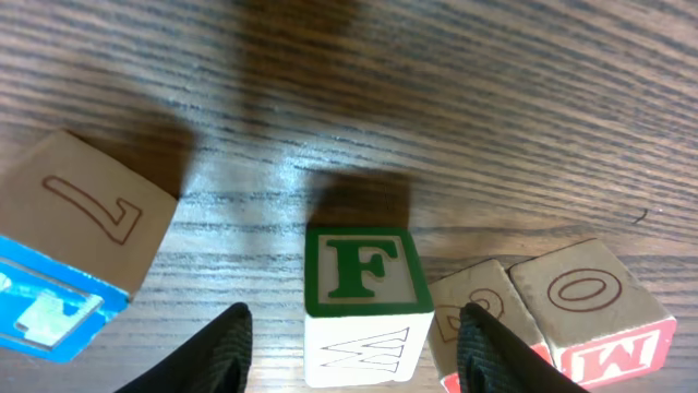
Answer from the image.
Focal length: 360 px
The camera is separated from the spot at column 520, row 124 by 3.4 inches.
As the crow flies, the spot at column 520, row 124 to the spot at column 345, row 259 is 2.2 inches.
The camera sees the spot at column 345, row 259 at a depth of 3.6 inches.
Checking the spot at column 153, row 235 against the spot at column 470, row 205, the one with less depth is the spot at column 153, row 235.
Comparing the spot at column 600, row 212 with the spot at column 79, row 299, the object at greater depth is the spot at column 600, row 212.
